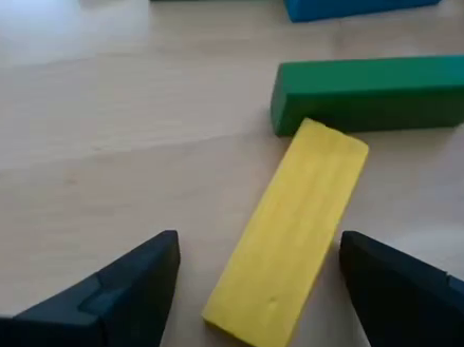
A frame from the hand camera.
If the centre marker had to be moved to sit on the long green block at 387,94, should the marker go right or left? Right
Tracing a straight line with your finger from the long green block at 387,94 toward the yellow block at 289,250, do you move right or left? Left
